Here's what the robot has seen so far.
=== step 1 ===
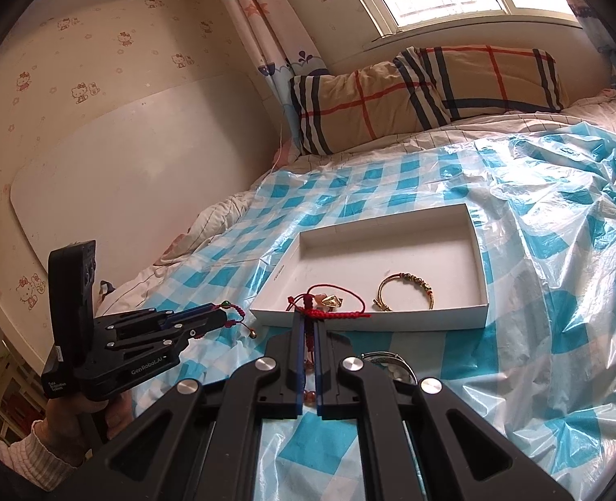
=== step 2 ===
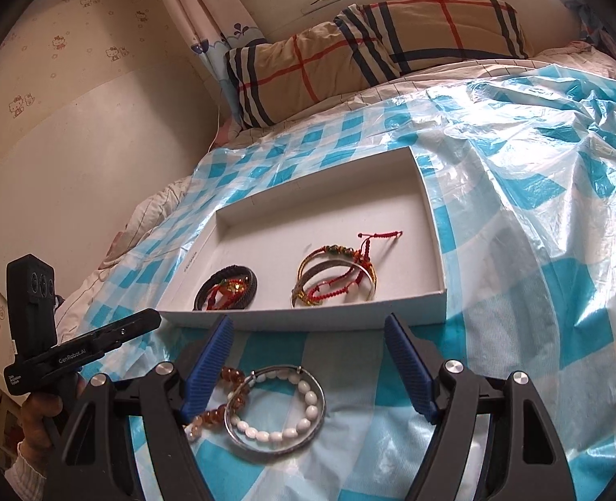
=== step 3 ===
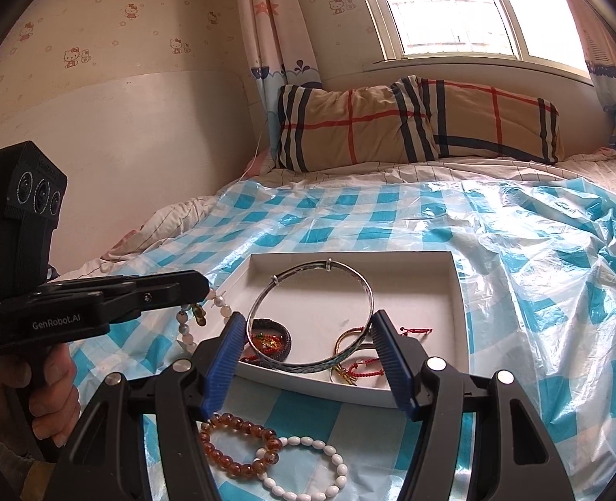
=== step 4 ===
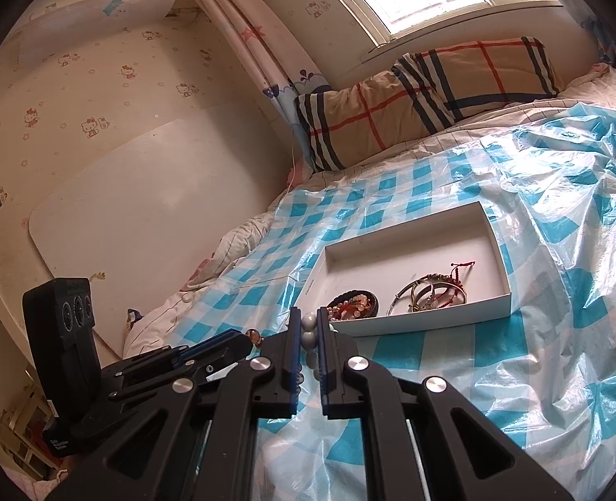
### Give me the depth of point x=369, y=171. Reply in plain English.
Maybe 86.9 centimeters.

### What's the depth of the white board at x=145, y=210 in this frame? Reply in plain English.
It's roughly 78.6 centimeters from the lens.

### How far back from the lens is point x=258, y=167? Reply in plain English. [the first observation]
Approximately 122.1 centimeters.

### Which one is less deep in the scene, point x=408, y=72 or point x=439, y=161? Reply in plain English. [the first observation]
Point x=439, y=161 is nearer the lens.

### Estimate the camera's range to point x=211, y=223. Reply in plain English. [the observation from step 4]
99.3 centimeters.

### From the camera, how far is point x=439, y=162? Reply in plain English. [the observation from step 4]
The camera is 59.8 centimeters from point x=439, y=162.

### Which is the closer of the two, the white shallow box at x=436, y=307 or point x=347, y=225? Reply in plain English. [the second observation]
The white shallow box at x=436, y=307 is closer to the camera.

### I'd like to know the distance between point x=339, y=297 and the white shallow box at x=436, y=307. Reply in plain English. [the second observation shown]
Close to 8.0 centimeters.

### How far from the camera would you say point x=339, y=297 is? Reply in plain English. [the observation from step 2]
18.9 centimeters or so.

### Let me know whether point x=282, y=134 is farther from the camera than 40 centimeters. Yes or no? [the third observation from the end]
Yes.

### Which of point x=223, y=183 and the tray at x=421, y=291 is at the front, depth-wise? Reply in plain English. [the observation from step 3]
The tray at x=421, y=291 is the nearer one.

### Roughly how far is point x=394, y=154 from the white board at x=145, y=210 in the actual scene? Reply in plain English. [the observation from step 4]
Just about 96.3 centimeters.

